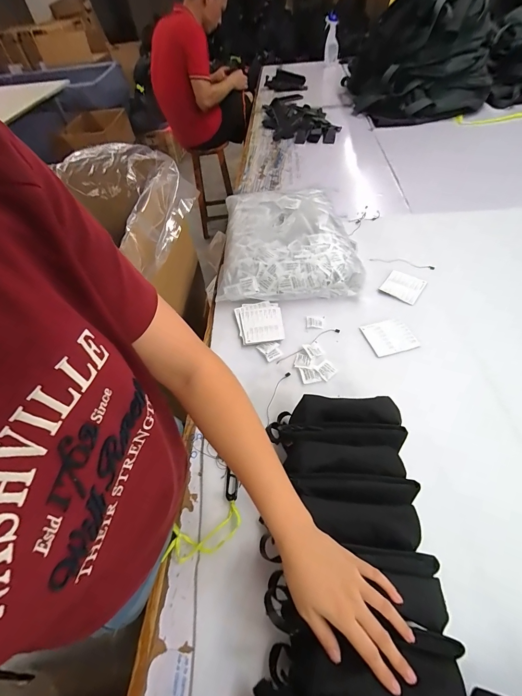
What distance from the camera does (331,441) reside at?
0.473 meters

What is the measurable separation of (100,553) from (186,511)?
10.60 inches

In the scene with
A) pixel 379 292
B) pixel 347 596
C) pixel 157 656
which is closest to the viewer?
pixel 347 596

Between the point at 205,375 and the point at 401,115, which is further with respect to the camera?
the point at 401,115

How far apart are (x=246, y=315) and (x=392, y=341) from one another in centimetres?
34.2

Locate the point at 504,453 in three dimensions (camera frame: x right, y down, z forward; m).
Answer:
(0.472, 0.204, 0.597)

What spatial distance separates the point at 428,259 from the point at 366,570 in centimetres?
78.8

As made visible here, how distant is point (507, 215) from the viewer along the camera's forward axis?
993mm

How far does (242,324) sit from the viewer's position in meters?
0.736

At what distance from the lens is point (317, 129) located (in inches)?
58.68

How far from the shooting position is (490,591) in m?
0.473

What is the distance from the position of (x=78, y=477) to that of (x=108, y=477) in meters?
0.034

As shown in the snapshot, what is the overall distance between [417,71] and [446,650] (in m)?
2.318

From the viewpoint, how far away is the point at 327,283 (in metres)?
0.752

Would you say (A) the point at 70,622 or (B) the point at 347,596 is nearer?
(A) the point at 70,622

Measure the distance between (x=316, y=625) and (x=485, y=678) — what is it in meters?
0.269

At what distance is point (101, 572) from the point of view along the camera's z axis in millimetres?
262

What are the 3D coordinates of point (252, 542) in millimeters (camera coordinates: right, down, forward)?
(-13, 295, 466)

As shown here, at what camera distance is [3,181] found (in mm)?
174

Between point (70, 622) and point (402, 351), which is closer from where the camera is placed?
point (70, 622)

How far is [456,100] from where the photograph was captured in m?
1.734

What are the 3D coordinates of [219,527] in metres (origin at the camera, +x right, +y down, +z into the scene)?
(-0.065, 0.280, 0.480)

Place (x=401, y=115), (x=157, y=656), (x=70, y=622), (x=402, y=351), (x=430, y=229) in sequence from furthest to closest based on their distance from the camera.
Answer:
(x=401, y=115), (x=430, y=229), (x=402, y=351), (x=157, y=656), (x=70, y=622)
